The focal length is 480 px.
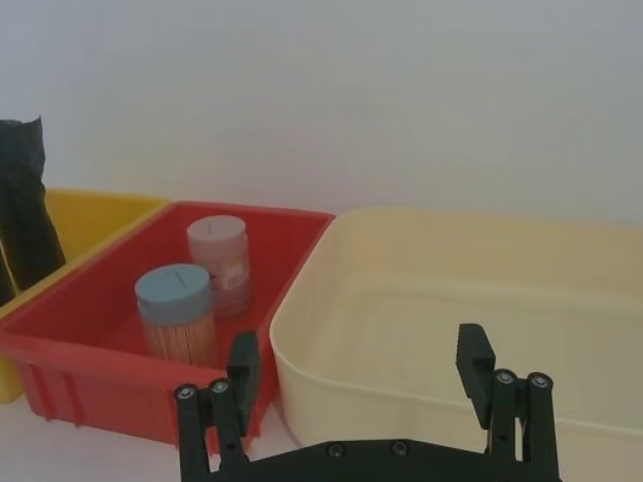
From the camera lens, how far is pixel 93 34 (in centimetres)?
49.9

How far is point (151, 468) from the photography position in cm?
28.5

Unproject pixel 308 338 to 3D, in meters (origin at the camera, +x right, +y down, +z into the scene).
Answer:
(-0.009, 0.075, 0.364)

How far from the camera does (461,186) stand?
18.00 inches

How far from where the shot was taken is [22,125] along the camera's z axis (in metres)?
0.389

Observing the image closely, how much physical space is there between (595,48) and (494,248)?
174 millimetres

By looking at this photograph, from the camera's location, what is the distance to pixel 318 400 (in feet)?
0.799

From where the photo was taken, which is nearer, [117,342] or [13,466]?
[13,466]

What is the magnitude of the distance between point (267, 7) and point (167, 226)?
0.223 m

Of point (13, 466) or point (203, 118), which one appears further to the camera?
point (203, 118)

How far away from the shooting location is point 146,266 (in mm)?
433

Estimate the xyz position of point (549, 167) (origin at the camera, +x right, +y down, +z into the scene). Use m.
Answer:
(0.205, -0.066, 0.420)

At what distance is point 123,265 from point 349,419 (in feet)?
0.831

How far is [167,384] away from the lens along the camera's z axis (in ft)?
0.856

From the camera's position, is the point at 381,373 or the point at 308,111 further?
the point at 308,111

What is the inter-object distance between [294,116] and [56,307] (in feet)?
0.886

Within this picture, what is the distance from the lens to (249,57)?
45.6 centimetres
